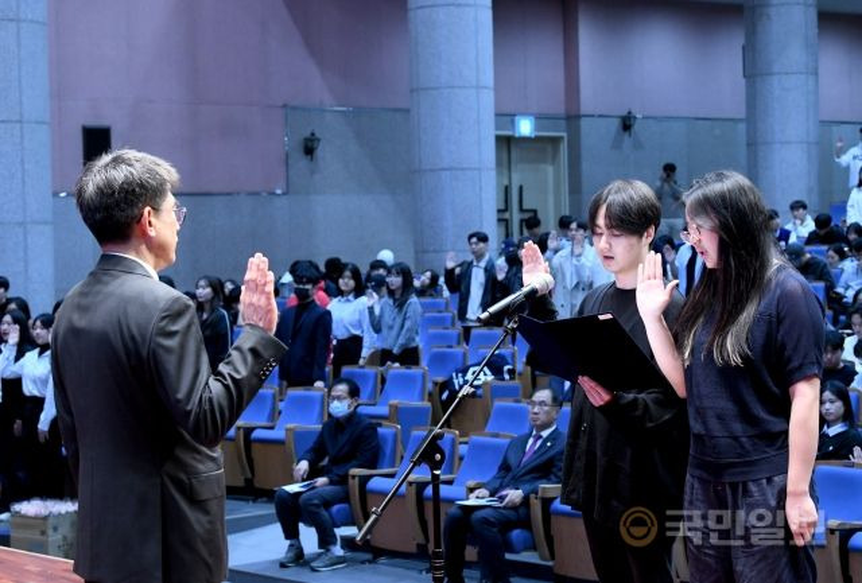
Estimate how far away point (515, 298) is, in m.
4.113
